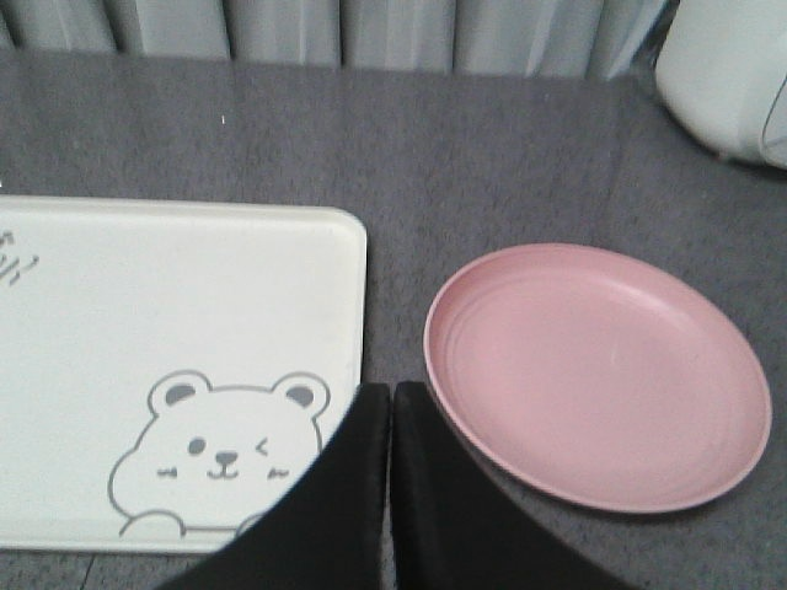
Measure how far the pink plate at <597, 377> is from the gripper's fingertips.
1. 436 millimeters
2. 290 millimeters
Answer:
2
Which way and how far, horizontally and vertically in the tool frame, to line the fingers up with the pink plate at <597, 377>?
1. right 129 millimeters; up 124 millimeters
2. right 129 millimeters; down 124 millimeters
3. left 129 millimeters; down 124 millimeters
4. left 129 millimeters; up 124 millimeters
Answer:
2
